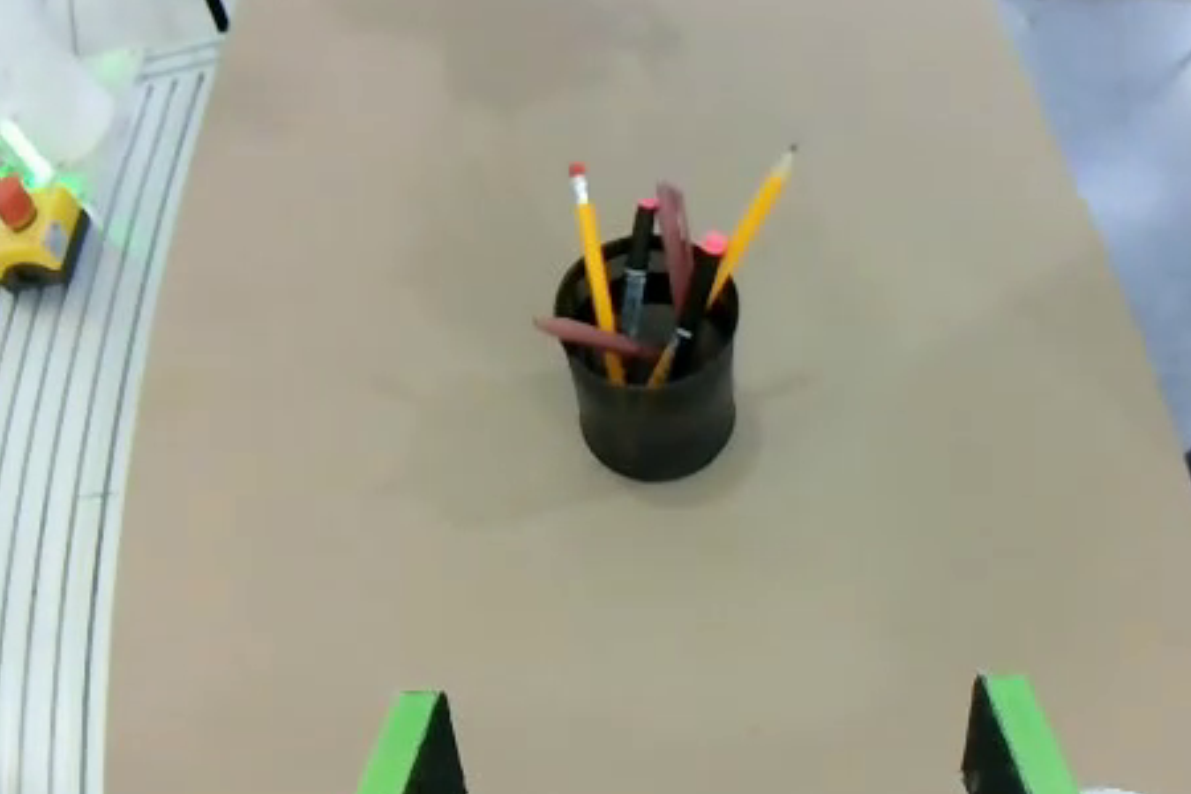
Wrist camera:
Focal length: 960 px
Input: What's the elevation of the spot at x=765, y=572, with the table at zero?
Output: approx. 0.0 cm
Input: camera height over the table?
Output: approx. 45.0 cm
